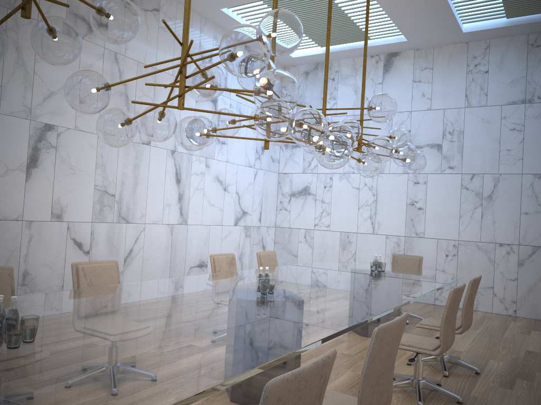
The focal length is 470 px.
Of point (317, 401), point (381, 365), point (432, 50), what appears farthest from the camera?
point (432, 50)

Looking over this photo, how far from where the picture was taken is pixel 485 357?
5425mm

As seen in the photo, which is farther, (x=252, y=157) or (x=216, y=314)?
(x=252, y=157)

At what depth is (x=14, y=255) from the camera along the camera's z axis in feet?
18.7

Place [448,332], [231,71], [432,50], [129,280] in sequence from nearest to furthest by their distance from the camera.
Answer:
[231,71] < [448,332] < [129,280] < [432,50]

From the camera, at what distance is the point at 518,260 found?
26.9ft

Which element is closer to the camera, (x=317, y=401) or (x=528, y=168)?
(x=317, y=401)

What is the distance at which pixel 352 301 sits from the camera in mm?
3795

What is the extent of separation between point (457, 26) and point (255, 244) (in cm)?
572

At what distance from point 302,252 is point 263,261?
4102 millimetres

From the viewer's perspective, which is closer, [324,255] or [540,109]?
[540,109]

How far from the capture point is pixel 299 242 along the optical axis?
34.4 ft

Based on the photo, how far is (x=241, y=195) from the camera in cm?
967

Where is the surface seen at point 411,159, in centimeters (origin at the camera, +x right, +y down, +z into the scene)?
(156, -48, 518)

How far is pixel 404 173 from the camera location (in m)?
9.35

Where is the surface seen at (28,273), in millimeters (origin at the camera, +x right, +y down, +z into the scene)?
(-3023, 887, 5846)

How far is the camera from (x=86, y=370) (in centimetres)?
185

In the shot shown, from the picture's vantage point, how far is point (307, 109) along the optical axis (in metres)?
3.33

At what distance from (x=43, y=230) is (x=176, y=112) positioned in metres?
3.03

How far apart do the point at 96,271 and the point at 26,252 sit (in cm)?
225

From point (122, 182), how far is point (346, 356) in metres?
4.12

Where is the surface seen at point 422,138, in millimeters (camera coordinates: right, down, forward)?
(2989, -1248, 9188)

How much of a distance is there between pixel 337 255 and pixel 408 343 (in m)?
5.92
